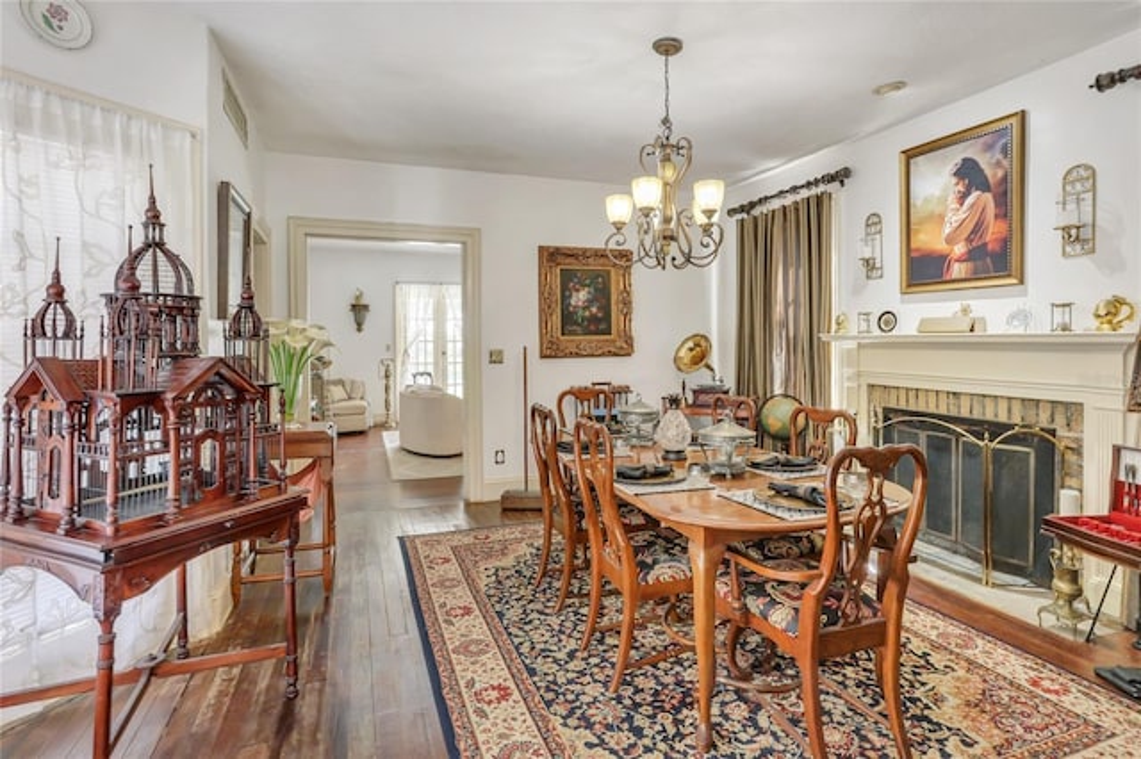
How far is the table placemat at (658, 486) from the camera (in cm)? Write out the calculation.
Edges: (616, 488), (710, 481)
Real size ≈ 35.7 cm
Size in pixels = √((710 − 616)² + (488 − 481)²) = 94 px
Focal length ≈ 590 px
Depth = focal length × real size / size in pixels = 590 × 35.7 / 94 = 224.1 cm
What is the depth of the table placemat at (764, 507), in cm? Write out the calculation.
Edges: (719, 491), (818, 518)
Real size ≈ 33.2 cm
Size in pixels = √((818 − 719)² + (518 − 491)²) = 103 px
Depth = focal length × real size / size in pixels = 590 × 33.2 / 103 = 190.2 cm
